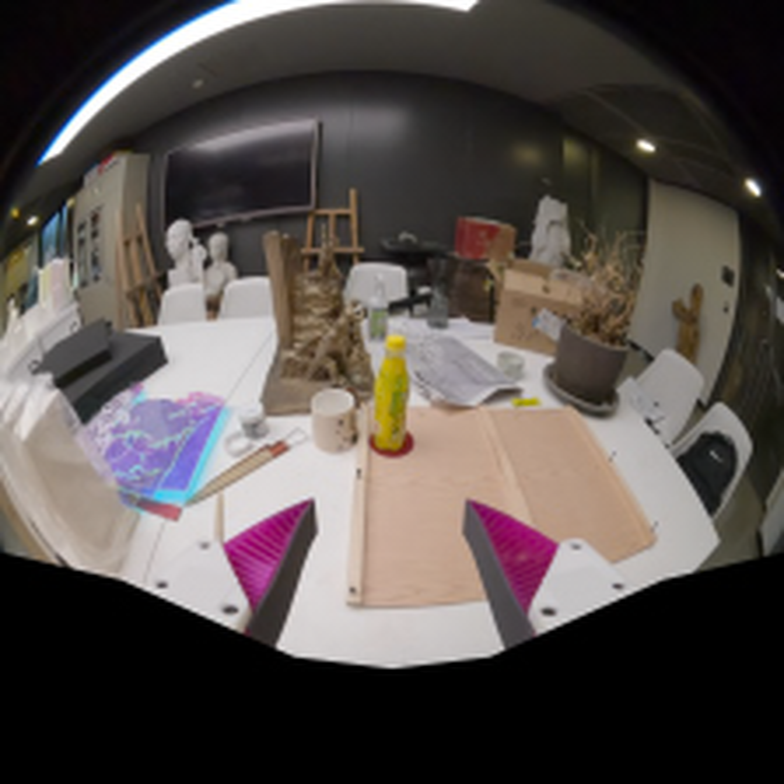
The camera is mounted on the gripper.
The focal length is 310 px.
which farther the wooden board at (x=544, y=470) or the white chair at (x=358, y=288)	The white chair
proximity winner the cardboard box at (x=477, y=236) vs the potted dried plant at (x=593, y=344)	The potted dried plant
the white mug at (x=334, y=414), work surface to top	9.2 cm
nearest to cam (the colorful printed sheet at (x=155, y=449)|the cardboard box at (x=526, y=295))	The colorful printed sheet
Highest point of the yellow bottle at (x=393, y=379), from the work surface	22.2 cm
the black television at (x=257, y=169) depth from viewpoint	183.4 cm
